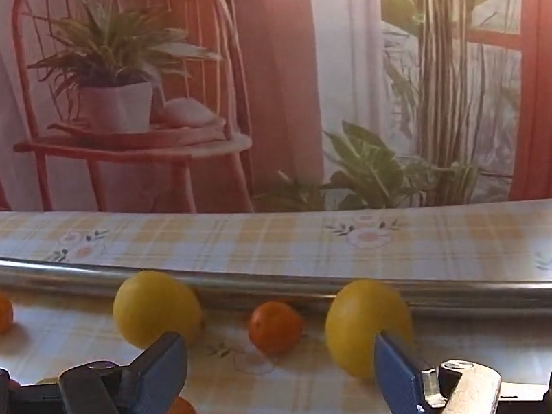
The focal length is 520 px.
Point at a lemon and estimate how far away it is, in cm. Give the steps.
Pixel: (366, 309)
Edges: (331, 353), (402, 297)
Apparent span = sqrt((402 - 331)^2 + (353 - 297)^2) = 90 px
Real span: about 5.3 cm
Distance from the camera = focal length * real span / apparent span = 520 * 5.3 / 90 = 30.6 cm
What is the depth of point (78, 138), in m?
0.837
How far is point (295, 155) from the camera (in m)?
0.772
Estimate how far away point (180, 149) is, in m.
0.800
